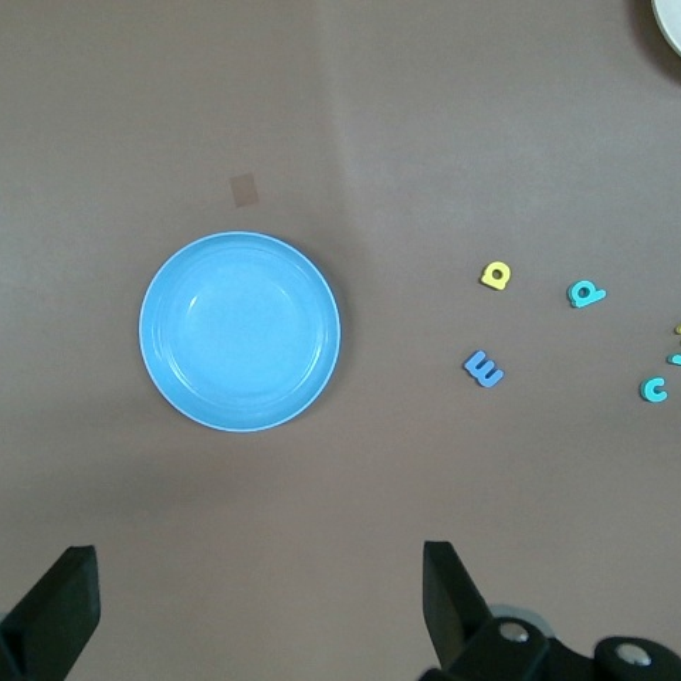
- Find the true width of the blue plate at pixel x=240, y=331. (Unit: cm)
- 19.9 centimetres
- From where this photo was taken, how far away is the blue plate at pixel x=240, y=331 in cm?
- 56.0 centimetres
